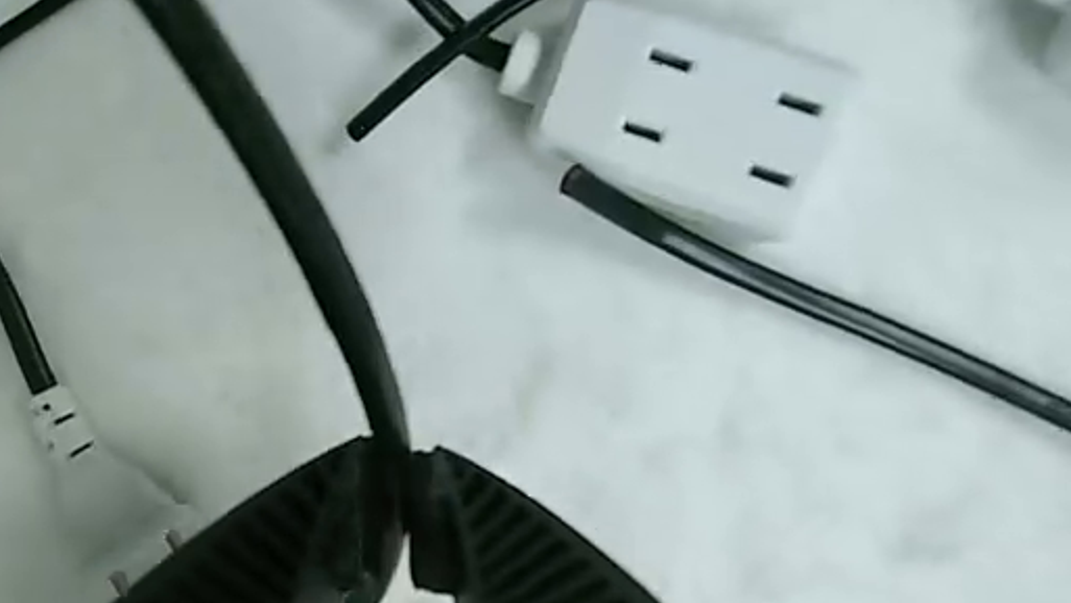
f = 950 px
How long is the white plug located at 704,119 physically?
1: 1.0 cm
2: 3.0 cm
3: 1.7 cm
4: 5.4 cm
4: 5.4 cm
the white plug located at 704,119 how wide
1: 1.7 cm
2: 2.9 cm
2: 2.9 cm
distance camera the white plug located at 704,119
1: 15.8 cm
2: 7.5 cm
1: 15.8 cm
